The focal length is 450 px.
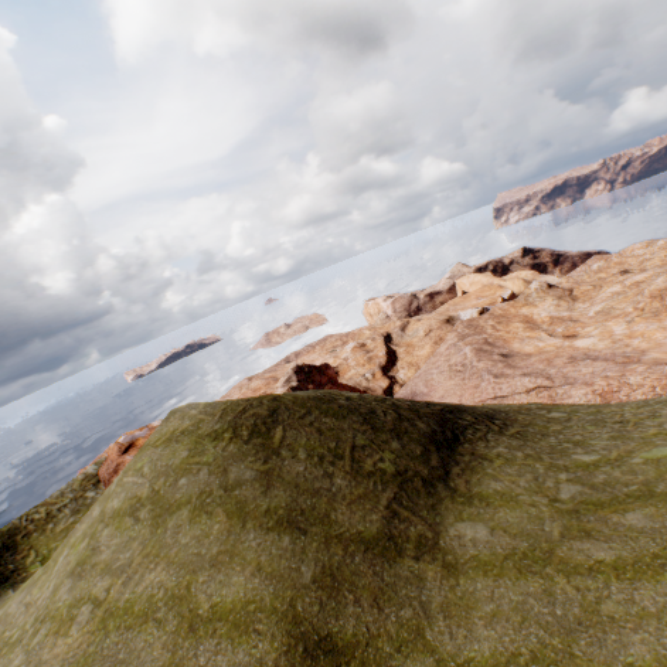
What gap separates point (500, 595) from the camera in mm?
11060

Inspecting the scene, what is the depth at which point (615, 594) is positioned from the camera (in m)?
10.2

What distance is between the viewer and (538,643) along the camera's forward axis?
964 cm

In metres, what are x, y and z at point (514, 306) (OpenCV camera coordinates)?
(22.38, -3.18, 55.30)

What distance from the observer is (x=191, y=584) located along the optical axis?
12.5 m

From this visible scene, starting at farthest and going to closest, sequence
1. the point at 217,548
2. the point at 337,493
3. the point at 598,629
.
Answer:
the point at 337,493, the point at 217,548, the point at 598,629

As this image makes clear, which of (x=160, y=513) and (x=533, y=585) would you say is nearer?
(x=533, y=585)

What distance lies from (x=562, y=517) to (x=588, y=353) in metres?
23.8

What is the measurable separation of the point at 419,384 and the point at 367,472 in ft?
106

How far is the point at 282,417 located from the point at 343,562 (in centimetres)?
704

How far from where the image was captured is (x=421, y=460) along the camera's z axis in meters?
16.9

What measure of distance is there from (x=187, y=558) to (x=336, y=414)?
786 cm

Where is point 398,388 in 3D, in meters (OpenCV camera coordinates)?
(7.53, 6.47, 52.05)

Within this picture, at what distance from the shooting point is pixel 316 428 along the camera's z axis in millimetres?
17873

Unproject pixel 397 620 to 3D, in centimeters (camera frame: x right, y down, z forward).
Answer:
(151, 678, 1074)

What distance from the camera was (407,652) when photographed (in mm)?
10076

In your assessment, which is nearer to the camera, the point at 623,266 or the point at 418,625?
the point at 418,625

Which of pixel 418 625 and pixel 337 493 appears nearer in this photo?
pixel 418 625

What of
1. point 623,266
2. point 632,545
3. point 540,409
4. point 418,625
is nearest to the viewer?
point 418,625

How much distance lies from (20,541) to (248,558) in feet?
85.2

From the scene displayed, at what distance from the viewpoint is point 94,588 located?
1400cm

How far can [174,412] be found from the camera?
67.0ft

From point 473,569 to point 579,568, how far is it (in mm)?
2581
